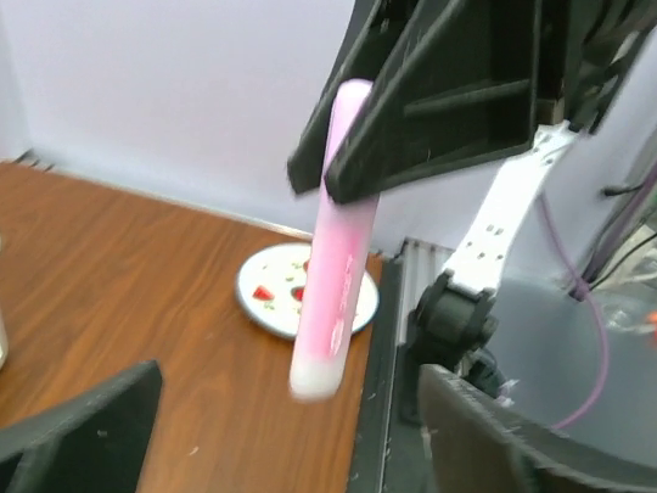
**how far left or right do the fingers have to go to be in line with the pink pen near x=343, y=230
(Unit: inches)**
right 0.7 in

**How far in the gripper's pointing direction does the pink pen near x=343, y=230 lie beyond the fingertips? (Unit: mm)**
48 mm

